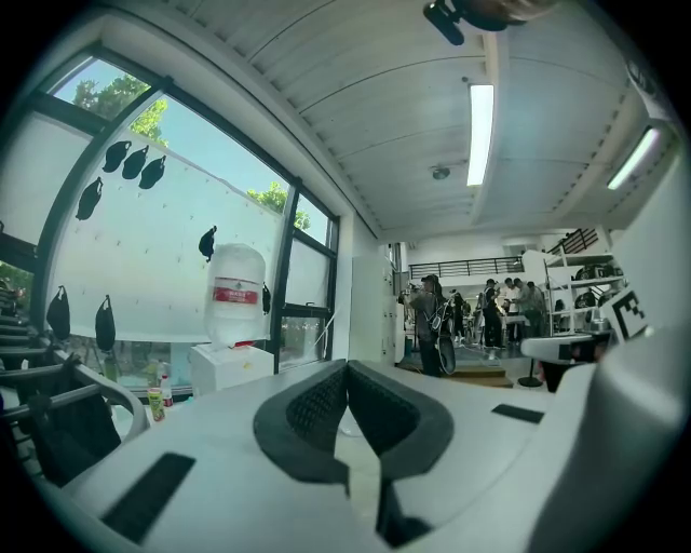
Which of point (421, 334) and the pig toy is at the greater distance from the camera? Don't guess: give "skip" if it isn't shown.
skip

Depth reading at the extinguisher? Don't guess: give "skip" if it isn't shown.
skip

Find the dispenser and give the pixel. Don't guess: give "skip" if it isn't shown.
(232, 365)

